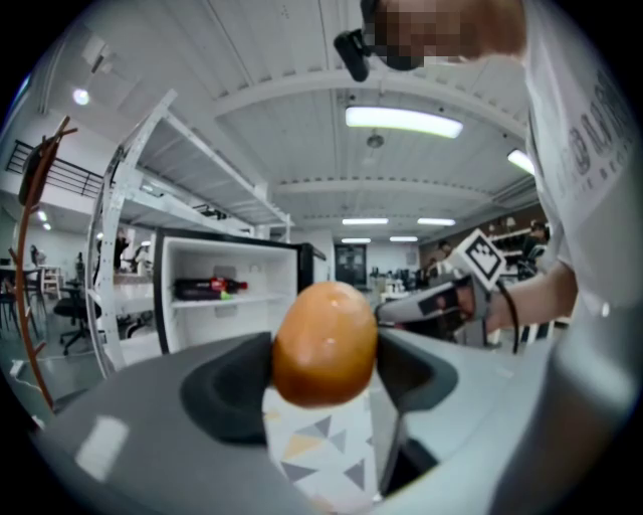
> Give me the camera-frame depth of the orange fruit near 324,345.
About 0.2 feet.
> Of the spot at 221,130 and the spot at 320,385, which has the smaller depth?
I'd say the spot at 320,385.
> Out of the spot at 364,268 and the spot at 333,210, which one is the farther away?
Looks like the spot at 364,268.
